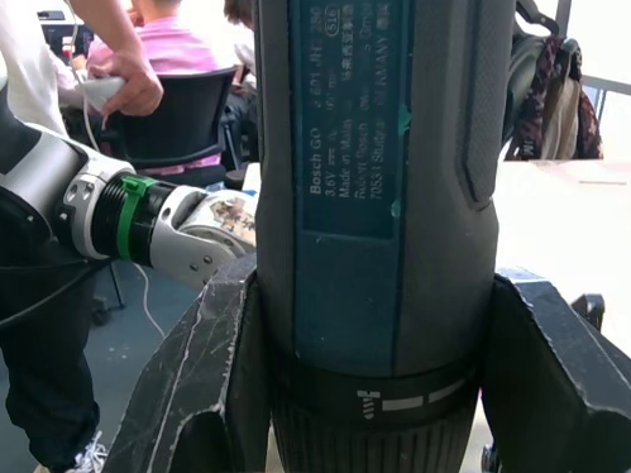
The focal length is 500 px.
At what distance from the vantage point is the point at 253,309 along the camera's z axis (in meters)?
0.077

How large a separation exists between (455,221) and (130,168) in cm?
28.9

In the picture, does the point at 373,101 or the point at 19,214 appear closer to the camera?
the point at 373,101

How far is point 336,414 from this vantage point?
0.078 m

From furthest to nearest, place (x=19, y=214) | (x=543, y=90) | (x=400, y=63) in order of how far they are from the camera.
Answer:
(x=543, y=90) > (x=19, y=214) > (x=400, y=63)

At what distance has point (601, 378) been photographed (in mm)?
58

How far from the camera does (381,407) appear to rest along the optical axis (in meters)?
0.075

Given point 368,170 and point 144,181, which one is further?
point 144,181

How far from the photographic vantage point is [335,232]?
67mm

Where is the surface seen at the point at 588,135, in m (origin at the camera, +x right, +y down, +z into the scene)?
(0.532, -0.195, 0.933)

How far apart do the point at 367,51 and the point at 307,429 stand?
5.9 centimetres

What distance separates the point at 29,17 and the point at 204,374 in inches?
31.52

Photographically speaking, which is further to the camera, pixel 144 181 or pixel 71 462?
pixel 71 462

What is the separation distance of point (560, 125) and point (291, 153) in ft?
3.233

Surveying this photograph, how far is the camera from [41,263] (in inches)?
12.21

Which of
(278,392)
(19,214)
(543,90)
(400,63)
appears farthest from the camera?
(543,90)

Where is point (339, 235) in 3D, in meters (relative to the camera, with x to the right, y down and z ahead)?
(0.003, 0.000, 0.067)

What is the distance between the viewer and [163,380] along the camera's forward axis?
0.063 meters

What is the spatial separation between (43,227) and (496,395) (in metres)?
0.278

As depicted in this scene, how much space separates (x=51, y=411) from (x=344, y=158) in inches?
39.94

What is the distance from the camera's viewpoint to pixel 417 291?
0.068 meters

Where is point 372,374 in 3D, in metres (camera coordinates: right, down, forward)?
(0.008, 0.020, 0.073)

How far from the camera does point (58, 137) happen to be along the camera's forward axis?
30.2 cm
